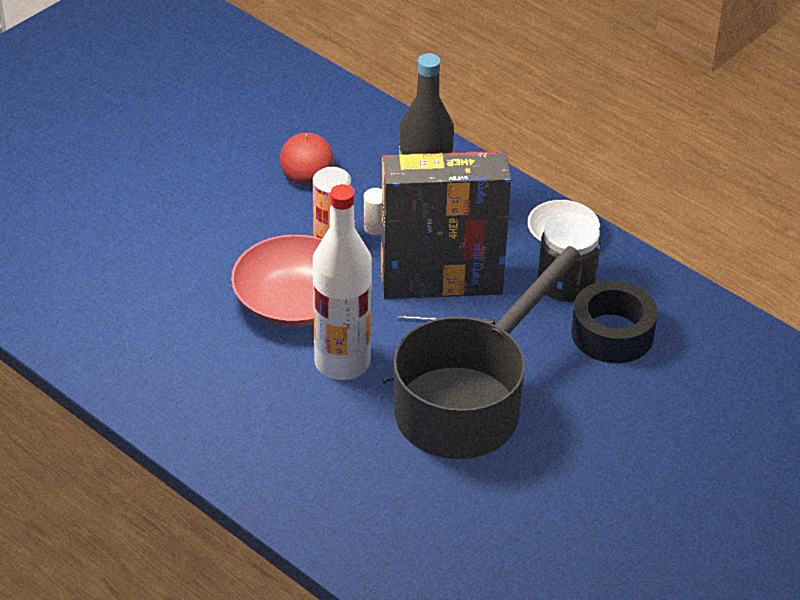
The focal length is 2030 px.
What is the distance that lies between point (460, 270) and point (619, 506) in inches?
17.02

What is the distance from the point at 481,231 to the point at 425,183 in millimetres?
120

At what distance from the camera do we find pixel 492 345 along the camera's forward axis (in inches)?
106.20

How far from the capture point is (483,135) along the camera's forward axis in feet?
13.324

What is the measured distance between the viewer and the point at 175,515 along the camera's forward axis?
3334 millimetres

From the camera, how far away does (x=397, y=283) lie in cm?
282.5

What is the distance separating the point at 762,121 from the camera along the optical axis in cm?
411.0

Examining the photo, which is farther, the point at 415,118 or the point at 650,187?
the point at 650,187

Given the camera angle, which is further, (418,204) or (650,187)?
(650,187)

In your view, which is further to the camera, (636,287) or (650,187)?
(650,187)

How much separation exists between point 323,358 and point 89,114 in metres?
0.669

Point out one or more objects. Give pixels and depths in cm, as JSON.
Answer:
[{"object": "jar", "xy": [576, 237], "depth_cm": 279.1}]

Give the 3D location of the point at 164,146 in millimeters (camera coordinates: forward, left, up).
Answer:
(3079, 357, 233)

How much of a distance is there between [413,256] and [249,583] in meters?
0.725

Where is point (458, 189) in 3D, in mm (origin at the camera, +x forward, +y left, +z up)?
(2714, -78, 148)

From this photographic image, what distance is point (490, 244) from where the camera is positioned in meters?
2.788

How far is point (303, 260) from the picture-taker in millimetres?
2877

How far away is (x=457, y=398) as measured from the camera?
2.705m
